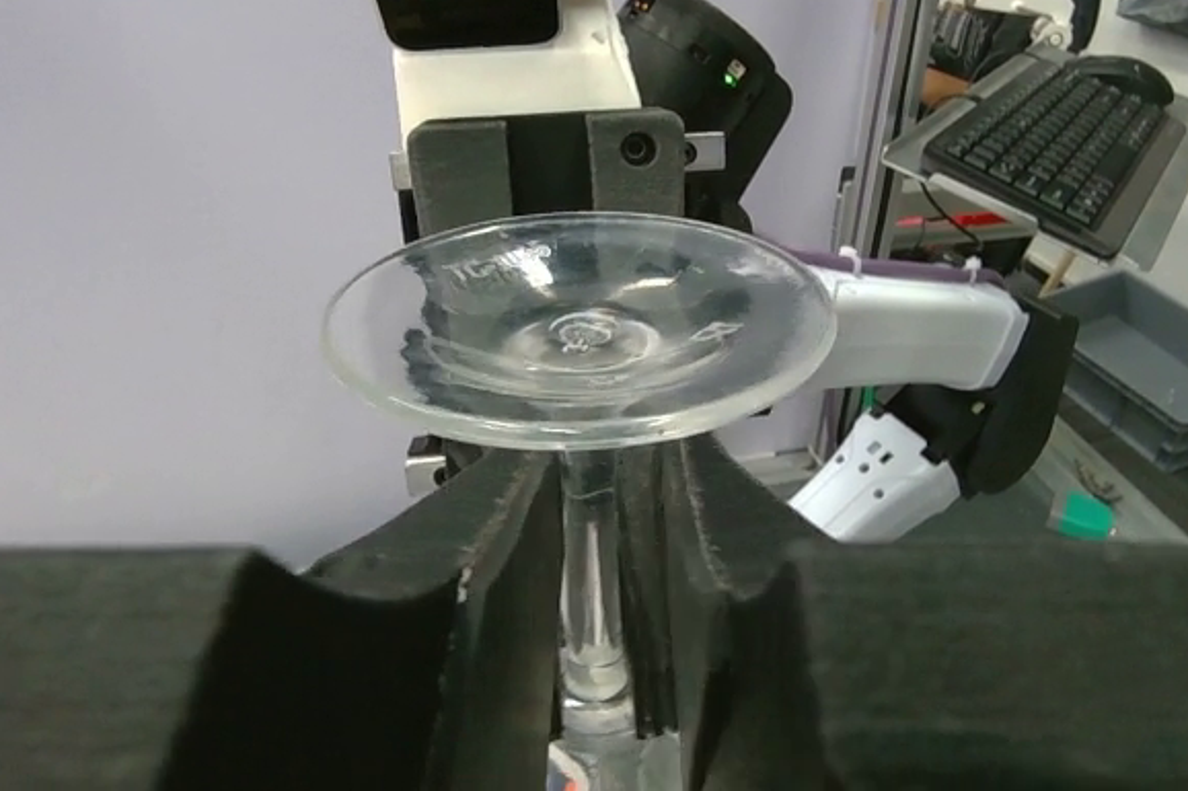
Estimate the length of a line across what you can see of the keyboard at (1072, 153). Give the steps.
Actual size ~ 14.6 cm
Edges: (979, 103), (1149, 194)
Size in pixels = sqrt((1149 - 979)**2 + (194 - 103)**2) = 193 px
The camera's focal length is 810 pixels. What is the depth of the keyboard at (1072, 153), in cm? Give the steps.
Depth = focal length * actual size / size in pixels = 810 * 14.6 / 193 = 61.3 cm
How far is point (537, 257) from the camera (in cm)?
14.0
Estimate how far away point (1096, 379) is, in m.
2.269
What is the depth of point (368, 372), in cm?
10.3
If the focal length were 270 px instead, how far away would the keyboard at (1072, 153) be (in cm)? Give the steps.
Depth = focal length * actual size / size in pixels = 270 * 14.6 / 193 = 20.4 cm
